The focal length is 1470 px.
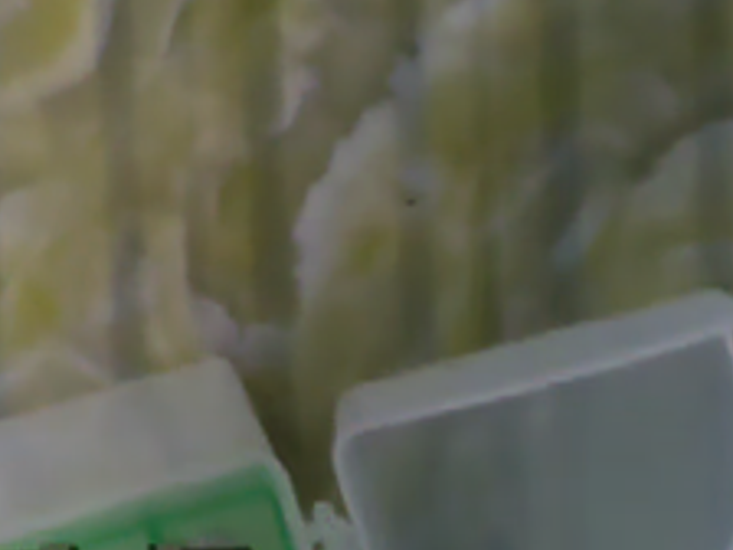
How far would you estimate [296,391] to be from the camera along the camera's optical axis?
0.410m

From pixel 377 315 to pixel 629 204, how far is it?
7.4cm

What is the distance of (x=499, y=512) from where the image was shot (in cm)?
41.8

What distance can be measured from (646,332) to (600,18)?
0.086 m

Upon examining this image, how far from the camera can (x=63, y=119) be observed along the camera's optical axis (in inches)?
15.37

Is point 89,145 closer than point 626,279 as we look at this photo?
Yes

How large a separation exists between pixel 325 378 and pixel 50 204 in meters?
0.089

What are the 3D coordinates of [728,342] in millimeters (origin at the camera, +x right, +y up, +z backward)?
(95, -17, -419)

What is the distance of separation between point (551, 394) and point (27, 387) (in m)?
0.142

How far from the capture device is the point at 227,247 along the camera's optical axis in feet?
1.318

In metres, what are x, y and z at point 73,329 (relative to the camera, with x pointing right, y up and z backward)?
(-0.079, -0.015, -0.399)

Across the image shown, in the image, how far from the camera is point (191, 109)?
39.5 centimetres

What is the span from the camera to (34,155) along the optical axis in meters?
0.391

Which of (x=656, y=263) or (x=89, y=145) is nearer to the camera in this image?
(x=89, y=145)

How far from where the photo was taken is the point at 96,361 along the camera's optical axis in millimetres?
401

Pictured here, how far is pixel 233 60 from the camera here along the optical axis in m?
0.395

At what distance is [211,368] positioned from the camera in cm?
40.6

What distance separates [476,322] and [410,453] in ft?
0.131

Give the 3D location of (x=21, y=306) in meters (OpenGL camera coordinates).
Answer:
(-0.093, -0.009, -0.396)
